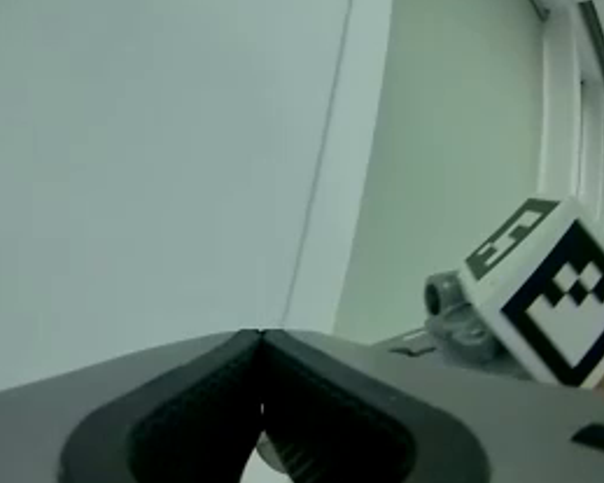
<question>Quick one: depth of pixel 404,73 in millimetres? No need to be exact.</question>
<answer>798 millimetres.</answer>
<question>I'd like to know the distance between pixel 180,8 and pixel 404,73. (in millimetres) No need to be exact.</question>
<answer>655 millimetres.</answer>
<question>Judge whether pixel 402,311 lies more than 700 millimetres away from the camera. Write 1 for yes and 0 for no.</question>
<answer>1</answer>
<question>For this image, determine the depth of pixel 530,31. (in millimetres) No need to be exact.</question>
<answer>1447 millimetres.</answer>
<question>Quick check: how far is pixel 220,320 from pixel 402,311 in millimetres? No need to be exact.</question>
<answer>659 millimetres.</answer>
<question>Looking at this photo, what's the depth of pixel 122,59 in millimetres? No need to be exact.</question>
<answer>275 millimetres.</answer>
